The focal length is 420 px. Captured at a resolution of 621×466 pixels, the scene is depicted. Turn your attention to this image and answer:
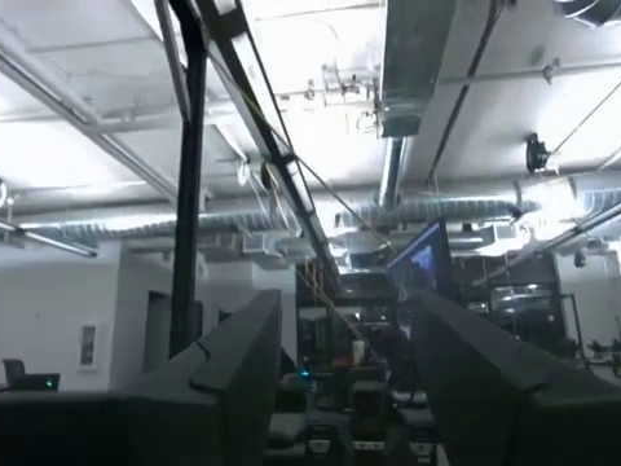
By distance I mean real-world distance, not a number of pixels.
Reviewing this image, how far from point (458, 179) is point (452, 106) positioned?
1.413m

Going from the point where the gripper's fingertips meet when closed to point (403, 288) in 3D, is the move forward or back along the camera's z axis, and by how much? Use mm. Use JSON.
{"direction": "forward", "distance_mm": 1358}

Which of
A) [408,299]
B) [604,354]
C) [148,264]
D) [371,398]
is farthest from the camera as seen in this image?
[148,264]

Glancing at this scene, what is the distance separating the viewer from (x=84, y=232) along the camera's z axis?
504.2cm

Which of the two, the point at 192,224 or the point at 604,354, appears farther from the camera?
the point at 604,354

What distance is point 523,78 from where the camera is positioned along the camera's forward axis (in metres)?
3.056

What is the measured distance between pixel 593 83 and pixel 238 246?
397.9 centimetres

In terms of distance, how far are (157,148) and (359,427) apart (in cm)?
373.8

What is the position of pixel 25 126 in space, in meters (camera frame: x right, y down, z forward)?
(-2.398, -0.898, 3.493)

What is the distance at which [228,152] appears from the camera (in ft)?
13.340

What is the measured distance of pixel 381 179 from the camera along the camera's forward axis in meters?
4.442

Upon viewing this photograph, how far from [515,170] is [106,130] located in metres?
3.994

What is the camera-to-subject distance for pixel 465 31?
264.8 cm

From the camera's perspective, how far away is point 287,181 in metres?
3.042

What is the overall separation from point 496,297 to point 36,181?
5.400 meters

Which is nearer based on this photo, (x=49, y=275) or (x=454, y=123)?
(x=454, y=123)

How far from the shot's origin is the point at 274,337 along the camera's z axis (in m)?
0.092

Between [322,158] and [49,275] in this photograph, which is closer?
[322,158]

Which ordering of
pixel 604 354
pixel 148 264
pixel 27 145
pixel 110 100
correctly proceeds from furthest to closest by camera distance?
pixel 148 264, pixel 604 354, pixel 27 145, pixel 110 100

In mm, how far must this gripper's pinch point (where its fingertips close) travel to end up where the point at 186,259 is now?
786

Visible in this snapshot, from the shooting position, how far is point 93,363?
4.904 m

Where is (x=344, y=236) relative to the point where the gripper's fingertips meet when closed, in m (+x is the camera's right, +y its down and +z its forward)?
(0.410, 0.021, 5.018)

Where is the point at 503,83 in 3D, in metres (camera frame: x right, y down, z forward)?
(1.464, -1.130, 3.145)

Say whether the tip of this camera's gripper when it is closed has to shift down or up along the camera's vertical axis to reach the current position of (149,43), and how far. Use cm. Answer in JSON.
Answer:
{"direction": "up", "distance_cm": 125.5}

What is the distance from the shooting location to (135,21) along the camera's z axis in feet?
8.318

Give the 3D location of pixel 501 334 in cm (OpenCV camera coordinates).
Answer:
(3.6, 1.9, 7.8)

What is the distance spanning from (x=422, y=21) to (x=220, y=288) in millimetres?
3880
